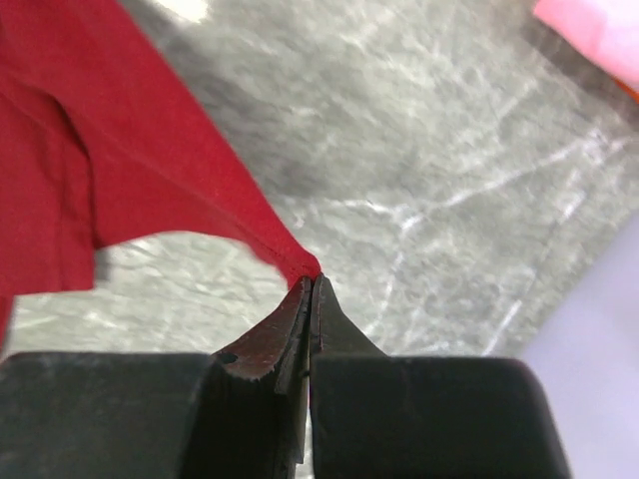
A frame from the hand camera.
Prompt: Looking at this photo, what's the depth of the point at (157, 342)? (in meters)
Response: 0.330 m

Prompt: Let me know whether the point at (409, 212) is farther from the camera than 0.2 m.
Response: yes

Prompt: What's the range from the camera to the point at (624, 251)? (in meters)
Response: 0.364 m

